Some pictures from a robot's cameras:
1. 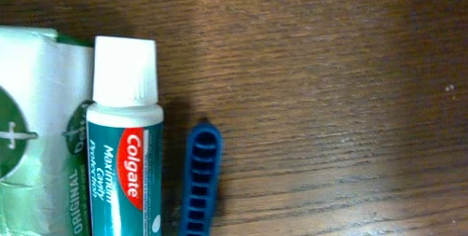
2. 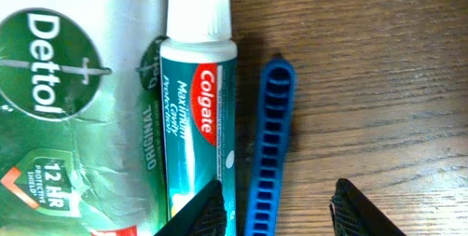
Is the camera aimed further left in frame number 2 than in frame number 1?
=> Yes.
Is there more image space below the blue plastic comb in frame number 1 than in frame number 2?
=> No.
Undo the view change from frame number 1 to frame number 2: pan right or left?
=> Right.
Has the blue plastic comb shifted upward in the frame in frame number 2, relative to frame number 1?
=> Yes.
